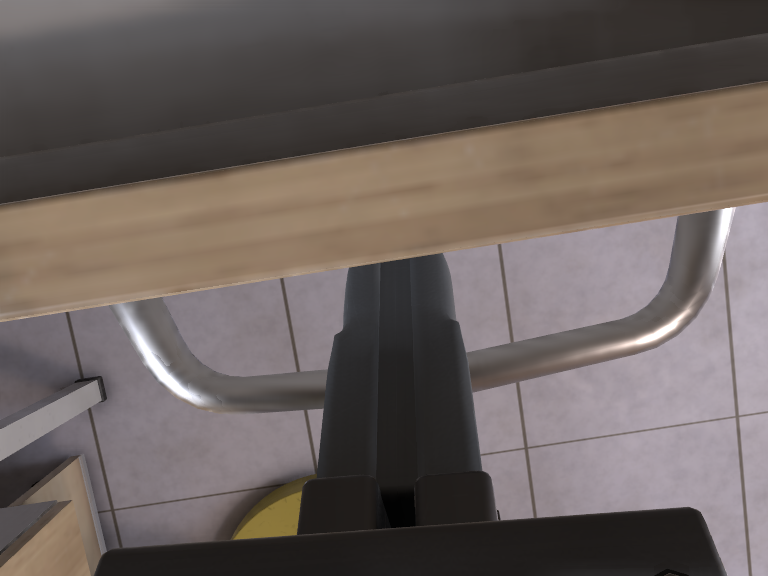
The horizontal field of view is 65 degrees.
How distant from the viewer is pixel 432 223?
0.303 ft

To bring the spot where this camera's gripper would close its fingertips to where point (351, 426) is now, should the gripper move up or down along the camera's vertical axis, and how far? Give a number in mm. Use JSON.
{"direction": "down", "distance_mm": 23}

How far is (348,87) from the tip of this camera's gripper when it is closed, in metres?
0.091

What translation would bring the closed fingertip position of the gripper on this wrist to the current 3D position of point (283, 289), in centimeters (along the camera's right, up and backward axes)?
(-14.1, -0.4, -70.0)

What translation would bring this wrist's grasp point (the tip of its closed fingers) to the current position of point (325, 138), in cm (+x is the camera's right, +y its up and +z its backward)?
(-1.5, 2.7, 1.0)

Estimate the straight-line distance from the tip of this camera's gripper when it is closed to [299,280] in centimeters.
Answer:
70.9

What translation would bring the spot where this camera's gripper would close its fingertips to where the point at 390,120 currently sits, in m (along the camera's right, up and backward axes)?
(-0.002, 0.031, 0.011)

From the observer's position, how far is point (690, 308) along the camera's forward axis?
0.527 feet

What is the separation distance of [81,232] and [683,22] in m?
0.188

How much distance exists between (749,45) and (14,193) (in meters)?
0.147

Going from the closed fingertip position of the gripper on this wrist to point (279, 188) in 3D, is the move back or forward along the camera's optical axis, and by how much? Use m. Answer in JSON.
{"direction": "back", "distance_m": 0.039}

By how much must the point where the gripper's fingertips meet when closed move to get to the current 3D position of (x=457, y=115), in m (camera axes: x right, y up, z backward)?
(0.011, 0.032, 0.011)

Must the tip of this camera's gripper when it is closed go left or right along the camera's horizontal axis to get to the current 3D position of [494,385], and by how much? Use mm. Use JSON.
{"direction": "right", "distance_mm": 26}

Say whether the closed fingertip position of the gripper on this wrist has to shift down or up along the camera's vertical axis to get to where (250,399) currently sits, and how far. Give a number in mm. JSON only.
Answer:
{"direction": "down", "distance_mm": 32}

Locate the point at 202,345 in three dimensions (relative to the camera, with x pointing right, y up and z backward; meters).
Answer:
(-0.251, -0.080, -0.841)

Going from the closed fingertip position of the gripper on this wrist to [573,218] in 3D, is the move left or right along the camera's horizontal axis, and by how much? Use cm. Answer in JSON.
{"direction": "right", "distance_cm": 2.5}

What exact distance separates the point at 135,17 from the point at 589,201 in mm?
165

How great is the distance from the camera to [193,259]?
93mm

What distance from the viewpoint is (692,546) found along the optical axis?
0.203 feet

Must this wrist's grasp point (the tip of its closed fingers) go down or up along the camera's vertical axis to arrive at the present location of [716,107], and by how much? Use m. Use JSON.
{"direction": "up", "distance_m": 0.025}
